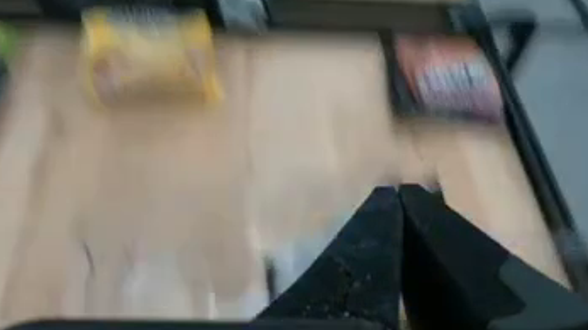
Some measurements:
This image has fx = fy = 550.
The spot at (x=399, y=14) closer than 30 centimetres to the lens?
No.
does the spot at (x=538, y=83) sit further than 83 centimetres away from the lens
Yes.
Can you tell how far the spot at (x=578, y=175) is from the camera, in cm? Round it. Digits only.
166
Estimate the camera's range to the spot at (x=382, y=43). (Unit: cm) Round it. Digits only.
68
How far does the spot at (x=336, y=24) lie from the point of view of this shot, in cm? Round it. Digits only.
67
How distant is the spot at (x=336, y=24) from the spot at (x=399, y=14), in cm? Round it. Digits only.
9
